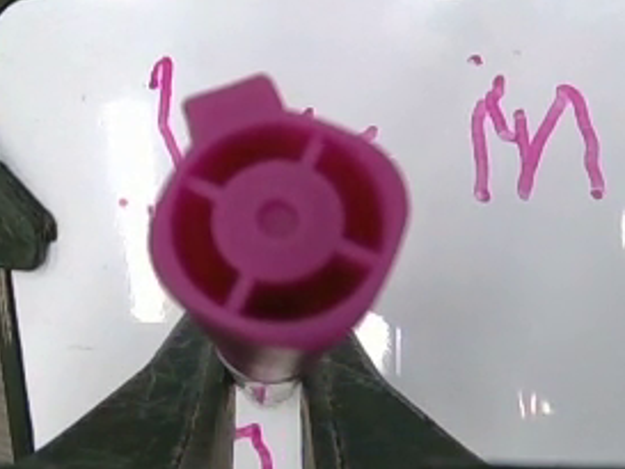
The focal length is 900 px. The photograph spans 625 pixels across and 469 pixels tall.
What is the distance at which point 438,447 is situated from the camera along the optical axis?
87 mm

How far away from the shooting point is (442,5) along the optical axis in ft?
0.573

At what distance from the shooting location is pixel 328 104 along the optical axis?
0.606ft

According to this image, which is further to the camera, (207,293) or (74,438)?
(74,438)

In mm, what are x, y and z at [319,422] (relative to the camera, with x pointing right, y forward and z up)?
(1, 94, -19)

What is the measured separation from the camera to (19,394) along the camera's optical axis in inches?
8.70

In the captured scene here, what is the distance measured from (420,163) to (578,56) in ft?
0.120

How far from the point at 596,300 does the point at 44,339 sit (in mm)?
127

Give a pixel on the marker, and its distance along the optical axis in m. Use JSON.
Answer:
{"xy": [278, 218], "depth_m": 0.062}

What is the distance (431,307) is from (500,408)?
0.084 ft

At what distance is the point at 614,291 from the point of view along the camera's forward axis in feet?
0.586

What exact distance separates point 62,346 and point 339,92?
9.2cm

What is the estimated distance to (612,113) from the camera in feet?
0.562

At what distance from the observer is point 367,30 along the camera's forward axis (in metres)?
0.180

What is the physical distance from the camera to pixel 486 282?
185 mm

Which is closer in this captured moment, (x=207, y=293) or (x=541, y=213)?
(x=207, y=293)

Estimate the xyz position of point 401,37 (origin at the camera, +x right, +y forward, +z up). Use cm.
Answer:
(1.8, 17.8, 3.9)
